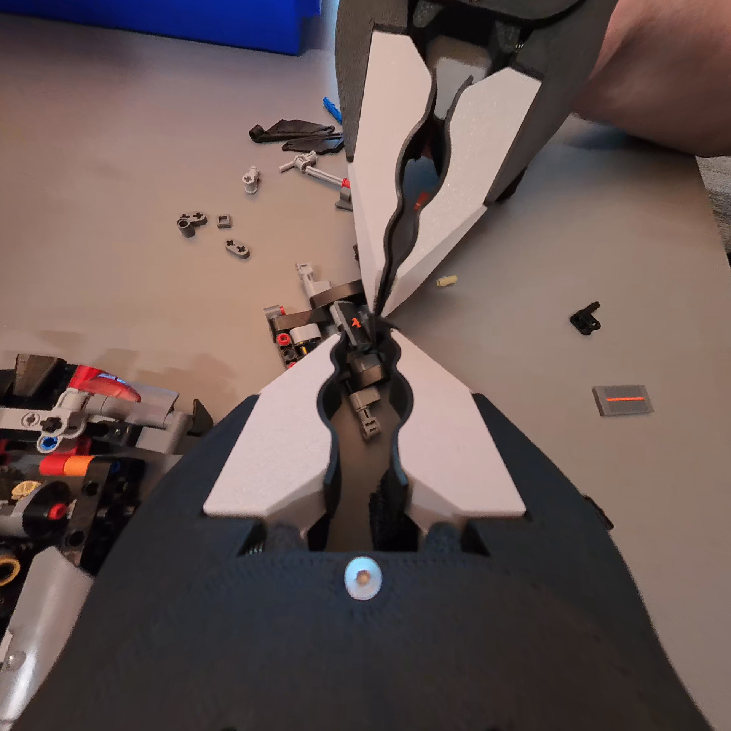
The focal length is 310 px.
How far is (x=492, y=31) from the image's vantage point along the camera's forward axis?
0.356 ft

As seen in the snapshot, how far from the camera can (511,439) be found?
79 mm

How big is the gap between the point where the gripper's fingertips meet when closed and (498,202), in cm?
15.5

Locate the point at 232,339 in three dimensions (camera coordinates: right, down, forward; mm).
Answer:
(-72, -14, 166)

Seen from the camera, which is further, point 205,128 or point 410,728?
point 205,128

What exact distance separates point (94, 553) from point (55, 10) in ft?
1.213

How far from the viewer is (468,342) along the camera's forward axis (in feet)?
0.593

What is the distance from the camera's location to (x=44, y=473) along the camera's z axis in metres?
0.115

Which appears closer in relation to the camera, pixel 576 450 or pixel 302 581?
pixel 302 581

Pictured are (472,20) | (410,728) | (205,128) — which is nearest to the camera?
(410,728)

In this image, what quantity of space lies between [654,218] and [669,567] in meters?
0.236

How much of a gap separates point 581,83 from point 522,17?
0.094 ft

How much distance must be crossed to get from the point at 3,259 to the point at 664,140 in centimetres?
45.2

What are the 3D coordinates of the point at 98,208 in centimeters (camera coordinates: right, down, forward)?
(-15.9, -9.3, 18.3)

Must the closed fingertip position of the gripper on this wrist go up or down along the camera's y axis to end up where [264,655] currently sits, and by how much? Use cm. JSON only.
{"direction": "down", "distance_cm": 5.5}

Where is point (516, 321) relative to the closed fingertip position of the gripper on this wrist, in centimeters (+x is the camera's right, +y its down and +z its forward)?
(9.3, -1.2, 3.7)

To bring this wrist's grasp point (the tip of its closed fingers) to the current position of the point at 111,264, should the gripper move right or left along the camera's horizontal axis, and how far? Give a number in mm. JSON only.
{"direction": "left", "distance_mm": 142}

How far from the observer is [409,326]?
18.0 centimetres

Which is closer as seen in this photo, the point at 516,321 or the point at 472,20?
the point at 472,20

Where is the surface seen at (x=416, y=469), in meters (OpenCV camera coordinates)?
(0.012, 0.024, 0.071)

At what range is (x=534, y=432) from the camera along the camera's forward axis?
0.167m

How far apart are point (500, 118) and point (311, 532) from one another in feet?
0.602

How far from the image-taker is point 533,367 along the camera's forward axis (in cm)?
18.0

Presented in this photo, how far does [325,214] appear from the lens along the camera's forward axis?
0.656ft

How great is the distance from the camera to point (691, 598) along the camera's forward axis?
5.80 inches

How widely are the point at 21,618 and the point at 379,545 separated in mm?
115

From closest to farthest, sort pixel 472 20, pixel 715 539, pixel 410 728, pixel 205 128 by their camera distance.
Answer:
1. pixel 410 728
2. pixel 472 20
3. pixel 715 539
4. pixel 205 128
